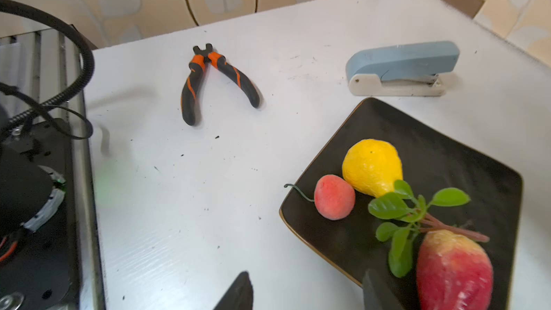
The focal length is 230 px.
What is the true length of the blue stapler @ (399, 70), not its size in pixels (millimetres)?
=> 147 mm
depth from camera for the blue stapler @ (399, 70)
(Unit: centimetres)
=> 32 cm
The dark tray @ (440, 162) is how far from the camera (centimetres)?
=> 27 cm
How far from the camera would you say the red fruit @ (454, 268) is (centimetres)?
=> 18 cm
